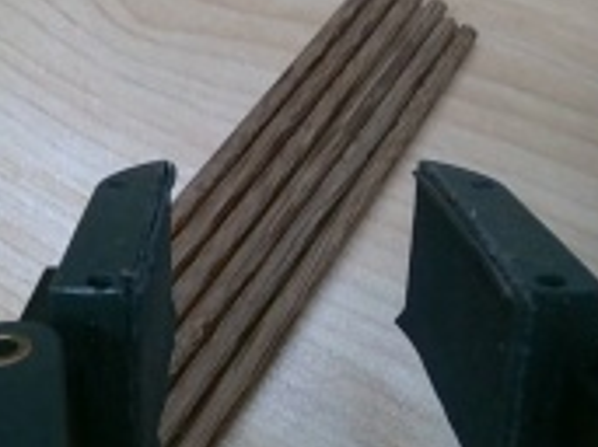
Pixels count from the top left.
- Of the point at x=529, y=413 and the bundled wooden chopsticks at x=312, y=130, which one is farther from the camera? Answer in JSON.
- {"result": "bundled wooden chopsticks at x=312, y=130"}
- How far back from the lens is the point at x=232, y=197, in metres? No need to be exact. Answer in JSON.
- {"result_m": 0.16}
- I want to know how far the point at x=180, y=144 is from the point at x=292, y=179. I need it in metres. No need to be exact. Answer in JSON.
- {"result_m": 0.03}
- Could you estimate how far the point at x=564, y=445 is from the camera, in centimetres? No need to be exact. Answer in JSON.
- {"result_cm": 8}
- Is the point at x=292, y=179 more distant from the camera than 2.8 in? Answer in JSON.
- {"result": true}
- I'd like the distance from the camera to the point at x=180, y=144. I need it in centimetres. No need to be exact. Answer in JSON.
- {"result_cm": 17}
